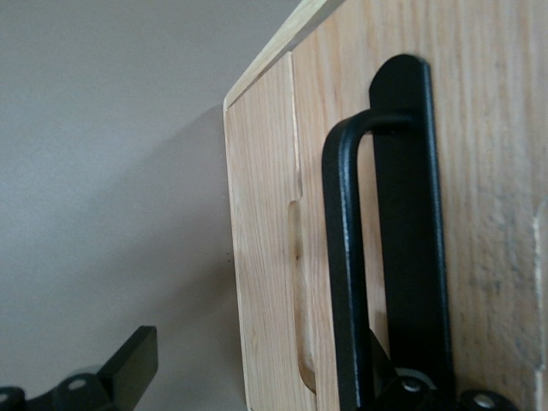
Looking at the image, is the handle bar at pixel (344, 257) situated on the gripper's left or right? Reply in plain English.

Confirmed: right.

What up/down adjustment of the end effector, in its own frame, centers it on the handle bar at pixel (344, 257)? Reply in plain English.

Move 4.8 centimeters up.

Estimate how far from the lens the handle bar at pixel (344, 257) is. Reply in plain English.

10.0 centimeters.

